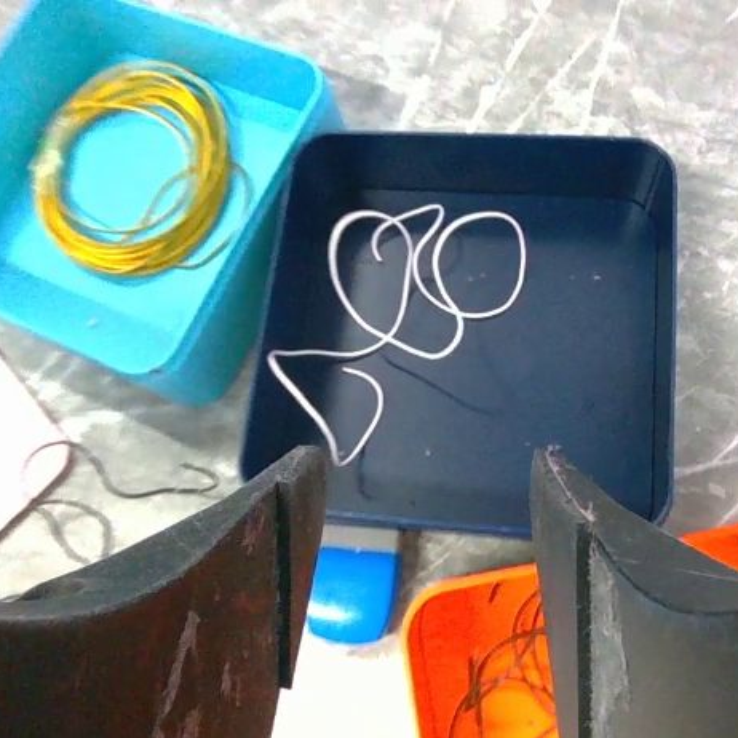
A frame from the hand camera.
> After a horizontal flip of the picture, which one should I tell a viewer is the leftmost, the yellow coil near <150, 88> or the blue eraser near <358, 555>?
the blue eraser
> Is it wrong to say that the blue eraser near <358, 555> sits left of the yellow coil near <150, 88> from the camera's point of view?
yes
> To approach the navy tray near <556, 376>, should a gripper at the image's centre head right or left in the picture?
right
> Does the part of the navy tray near <556, 376> fall inside the right half of the frame?
yes
